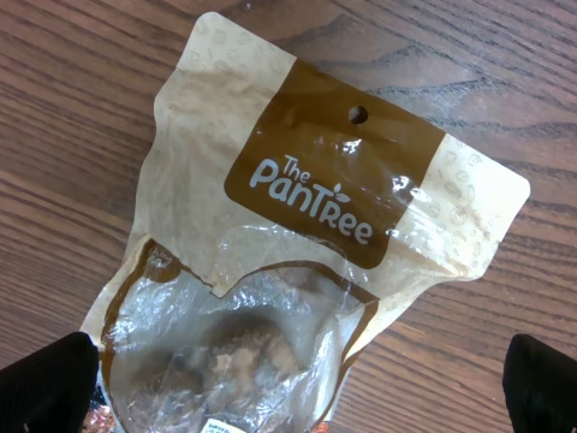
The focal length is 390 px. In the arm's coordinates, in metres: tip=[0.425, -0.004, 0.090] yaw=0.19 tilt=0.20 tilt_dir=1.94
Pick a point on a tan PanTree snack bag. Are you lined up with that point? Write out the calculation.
Tan PanTree snack bag: pixel (320, 208)
Going straight down, the gripper lands at: (299, 258)
Offset right in the picture ≈ 0.007 m
Offset up in the picture ≈ 0.021 m
Picture right, in the arm's axes = (cos(yaw), sin(yaw)) = (cos(0.19), sin(0.19)) = (0.982, 0.189)
Picture up, in the arm's axes = (-sin(yaw), cos(yaw)) = (-0.189, 0.982)
Move = offset right × picture right + offset up × picture up = 0.007 × (0.982, 0.189) + 0.021 × (-0.189, 0.982) = (0.003, 0.022) m
Goal = tip + move = (0.425, -0.004) + (0.003, 0.022) = (0.428, 0.018) m
Length of the move = √(0.003² + 0.022²) = 0.022 m
Lined up (within 0.02 m)? 0.022 ≥ 0.02, so no
